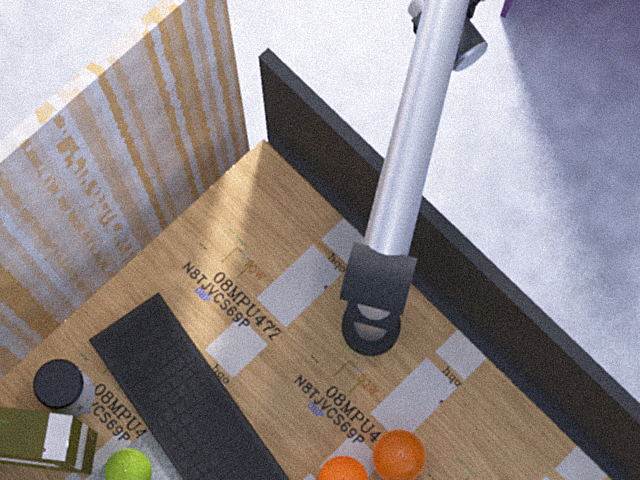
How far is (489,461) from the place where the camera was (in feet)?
6.59

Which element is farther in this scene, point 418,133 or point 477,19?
point 477,19

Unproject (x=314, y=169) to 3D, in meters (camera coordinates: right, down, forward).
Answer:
(-0.009, -0.111, 2.097)

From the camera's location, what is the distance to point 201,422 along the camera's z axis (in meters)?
2.00

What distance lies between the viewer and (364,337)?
2009 millimetres

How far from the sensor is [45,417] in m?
1.80

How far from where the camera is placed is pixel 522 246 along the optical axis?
2896 millimetres

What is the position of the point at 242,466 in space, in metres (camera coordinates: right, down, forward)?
(-0.116, 0.340, 1.989)

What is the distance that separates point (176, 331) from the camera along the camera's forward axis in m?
2.04

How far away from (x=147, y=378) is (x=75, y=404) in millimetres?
131

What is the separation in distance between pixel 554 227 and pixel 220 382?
1134 mm

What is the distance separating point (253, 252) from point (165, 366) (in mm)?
227

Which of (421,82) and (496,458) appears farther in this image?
(496,458)

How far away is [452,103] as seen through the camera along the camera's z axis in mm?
2980

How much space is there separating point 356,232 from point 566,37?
1143 mm

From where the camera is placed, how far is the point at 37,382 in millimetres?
1926

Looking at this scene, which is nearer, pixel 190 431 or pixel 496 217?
pixel 190 431
